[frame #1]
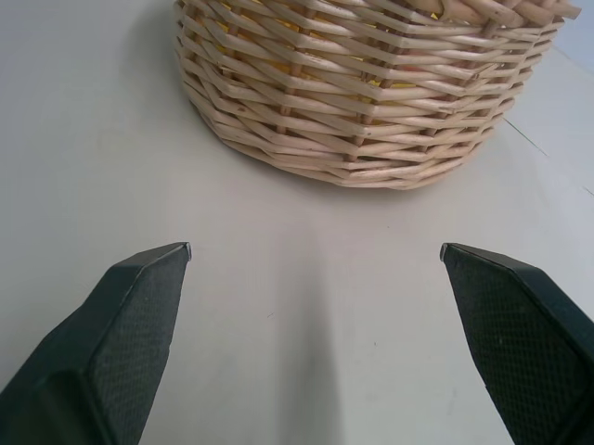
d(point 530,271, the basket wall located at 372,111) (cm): 10
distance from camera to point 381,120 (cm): 16
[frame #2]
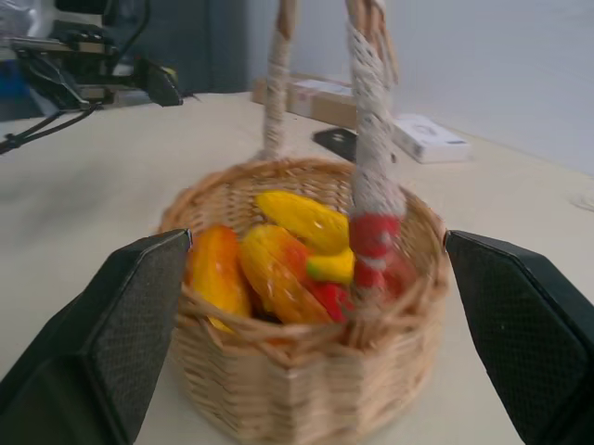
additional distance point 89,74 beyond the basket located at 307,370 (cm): 11
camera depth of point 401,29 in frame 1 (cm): 13
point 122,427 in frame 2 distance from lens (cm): 6
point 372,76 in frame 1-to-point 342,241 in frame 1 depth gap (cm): 3
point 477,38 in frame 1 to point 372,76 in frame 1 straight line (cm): 4
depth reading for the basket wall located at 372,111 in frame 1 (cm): 15
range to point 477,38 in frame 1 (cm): 14
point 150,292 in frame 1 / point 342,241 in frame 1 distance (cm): 12
